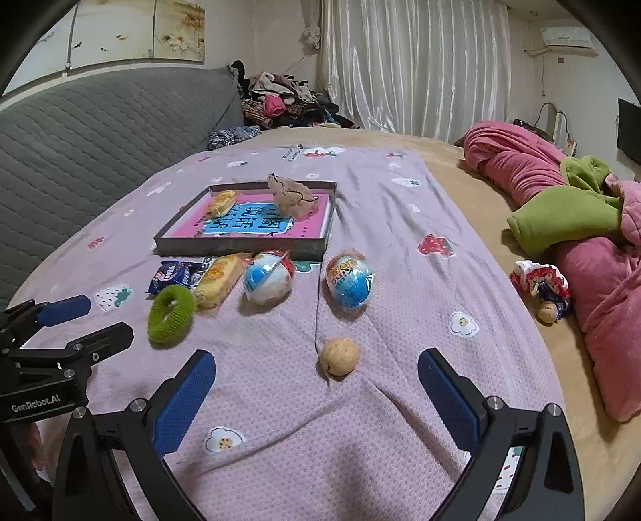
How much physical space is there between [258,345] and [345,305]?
94 millimetres

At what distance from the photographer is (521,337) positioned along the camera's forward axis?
8.20 inches

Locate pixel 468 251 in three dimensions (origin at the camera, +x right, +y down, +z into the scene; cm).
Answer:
(24.4, -4.7, 34.5)

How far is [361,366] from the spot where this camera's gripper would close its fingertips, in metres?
0.10

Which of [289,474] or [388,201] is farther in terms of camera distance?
[388,201]

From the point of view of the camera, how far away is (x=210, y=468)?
5.27 inches

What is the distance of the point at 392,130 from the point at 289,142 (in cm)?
158.9

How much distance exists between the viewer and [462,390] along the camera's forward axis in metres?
0.07

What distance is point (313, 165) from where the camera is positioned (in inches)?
25.96

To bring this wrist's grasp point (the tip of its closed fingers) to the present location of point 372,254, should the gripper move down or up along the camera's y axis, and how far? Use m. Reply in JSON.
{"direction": "up", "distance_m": 0.072}

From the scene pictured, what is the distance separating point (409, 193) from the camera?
50.9 centimetres

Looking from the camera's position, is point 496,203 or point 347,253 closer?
point 347,253

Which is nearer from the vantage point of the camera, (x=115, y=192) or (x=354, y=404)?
(x=354, y=404)

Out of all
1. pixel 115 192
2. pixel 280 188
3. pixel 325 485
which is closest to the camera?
pixel 325 485

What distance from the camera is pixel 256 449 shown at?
0.494 ft

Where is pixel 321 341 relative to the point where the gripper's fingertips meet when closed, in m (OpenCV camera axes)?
(0.002, 0.022, 0.101)

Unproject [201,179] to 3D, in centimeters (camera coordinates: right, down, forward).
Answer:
(-34.8, -29.9, 63.1)

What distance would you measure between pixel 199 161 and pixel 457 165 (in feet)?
3.36

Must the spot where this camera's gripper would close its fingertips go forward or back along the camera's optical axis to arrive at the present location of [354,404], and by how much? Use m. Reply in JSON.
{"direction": "forward", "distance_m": 0.051}

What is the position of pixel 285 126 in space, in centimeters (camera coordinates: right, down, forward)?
(-25.5, -120.2, 164.4)

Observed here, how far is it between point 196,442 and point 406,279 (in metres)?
0.28

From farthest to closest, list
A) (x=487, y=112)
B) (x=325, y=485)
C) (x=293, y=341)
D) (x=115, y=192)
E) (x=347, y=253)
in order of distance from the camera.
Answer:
(x=487, y=112) > (x=115, y=192) > (x=347, y=253) > (x=293, y=341) > (x=325, y=485)

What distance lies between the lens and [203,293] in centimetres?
25.2

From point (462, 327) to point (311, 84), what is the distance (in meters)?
2.80

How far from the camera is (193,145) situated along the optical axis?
1.04 metres

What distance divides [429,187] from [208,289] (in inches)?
21.88

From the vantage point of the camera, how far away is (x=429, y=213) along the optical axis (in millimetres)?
441
